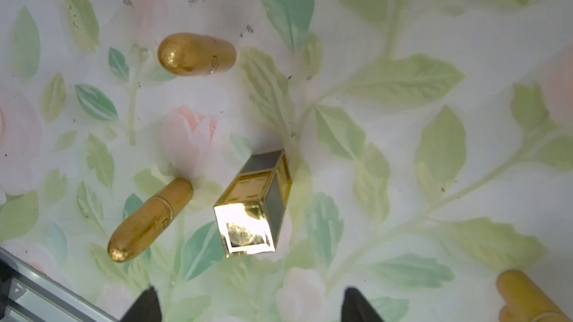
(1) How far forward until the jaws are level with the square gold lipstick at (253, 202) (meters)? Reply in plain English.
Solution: To be level with the square gold lipstick at (253, 202), the gripper must still advance 0.043 meters.
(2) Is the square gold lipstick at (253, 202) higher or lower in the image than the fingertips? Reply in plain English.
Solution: The square gold lipstick at (253, 202) is higher in the image.
